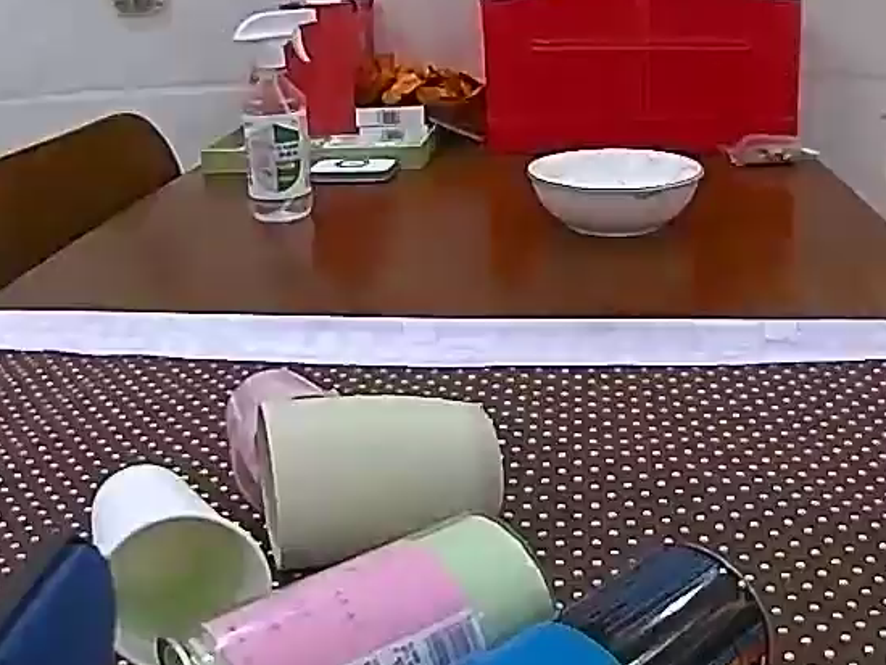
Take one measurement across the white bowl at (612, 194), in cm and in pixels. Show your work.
Real size ≈ 14.9 cm
Opposite edges: (535, 192), (695, 192)
Apparent size = 695 − 535 = 160 px
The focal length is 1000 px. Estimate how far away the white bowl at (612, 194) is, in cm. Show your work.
Distance from the camera = focal length × real size ÷ apparent size = 1000 × 14.9 ÷ 160 = 93.1 cm
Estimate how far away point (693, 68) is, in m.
1.249
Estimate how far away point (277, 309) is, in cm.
77.3
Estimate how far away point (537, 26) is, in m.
1.253
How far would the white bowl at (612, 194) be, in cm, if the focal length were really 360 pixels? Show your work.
Distance from the camera = focal length × real size ÷ apparent size = 360 × 14.9 ÷ 160 = 33.5 cm
